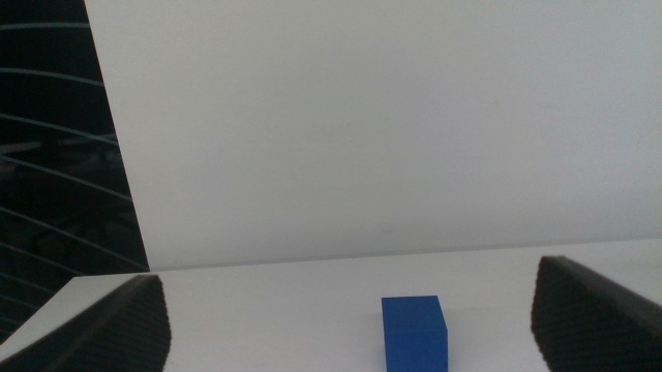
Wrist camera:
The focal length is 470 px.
Q: Looking at the image, does the blue cube sit to the right of the end effector? Yes or no?
A: yes
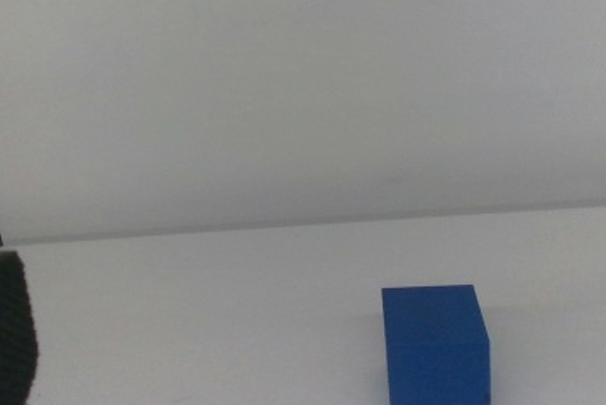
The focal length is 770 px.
Q: Looking at the image, does the blue cube sit to the right of the end effector? Yes or no?
A: yes
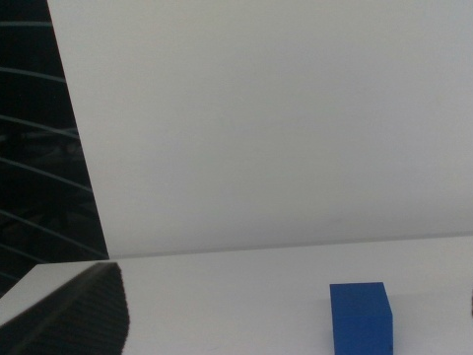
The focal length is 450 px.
Q: Looking at the image, does the blue cube near (361, 316) sit to the right of the end effector? Yes or no?
A: yes
